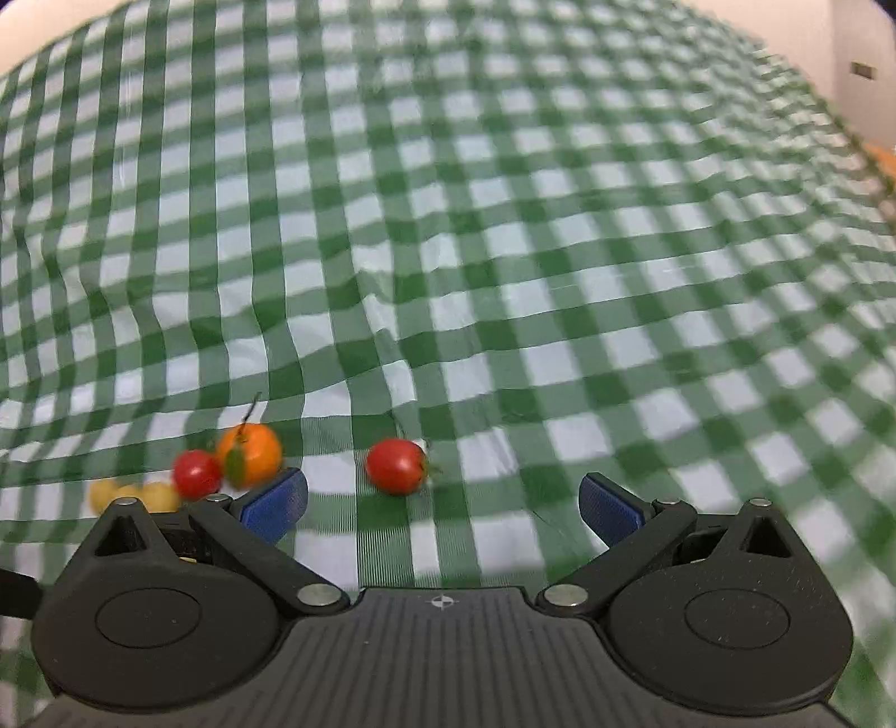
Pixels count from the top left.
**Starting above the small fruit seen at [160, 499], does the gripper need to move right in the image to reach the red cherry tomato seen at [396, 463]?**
yes

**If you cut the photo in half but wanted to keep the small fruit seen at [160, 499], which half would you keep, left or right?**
left

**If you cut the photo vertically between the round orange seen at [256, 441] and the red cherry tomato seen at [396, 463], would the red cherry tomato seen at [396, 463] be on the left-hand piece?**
no

